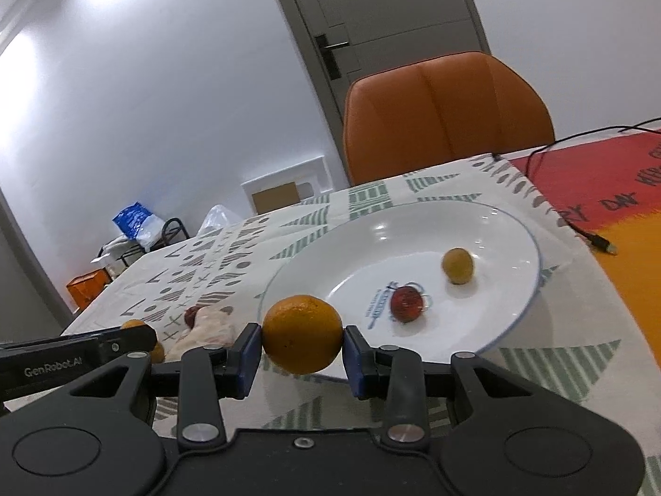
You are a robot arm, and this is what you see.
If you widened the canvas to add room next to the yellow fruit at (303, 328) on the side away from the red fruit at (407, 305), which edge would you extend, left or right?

left

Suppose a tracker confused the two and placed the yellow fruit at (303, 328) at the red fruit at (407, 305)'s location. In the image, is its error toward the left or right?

right

